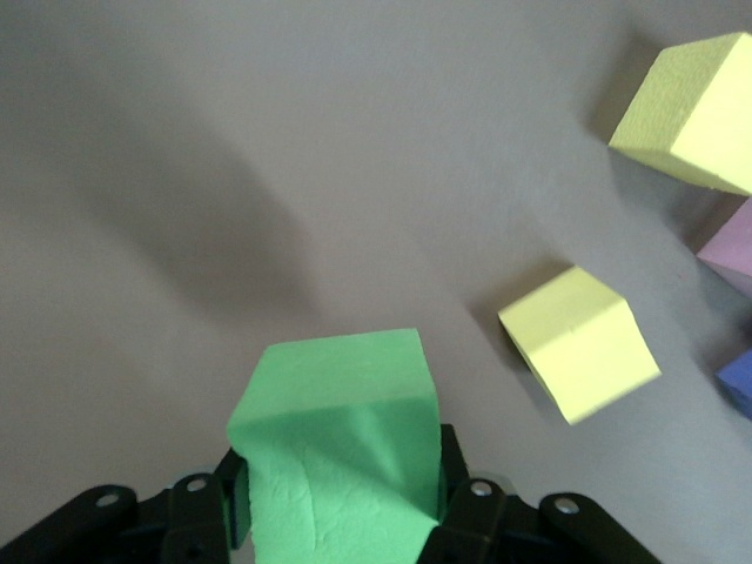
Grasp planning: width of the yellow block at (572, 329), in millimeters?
Approx. 64 mm.
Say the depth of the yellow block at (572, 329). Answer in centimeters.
Approx. 26.4 cm.
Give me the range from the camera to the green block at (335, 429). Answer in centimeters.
Approx. 12.2 cm.
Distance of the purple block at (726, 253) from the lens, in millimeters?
Approx. 296 mm.
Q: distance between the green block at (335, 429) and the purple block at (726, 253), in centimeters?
Approx. 30.2 cm.
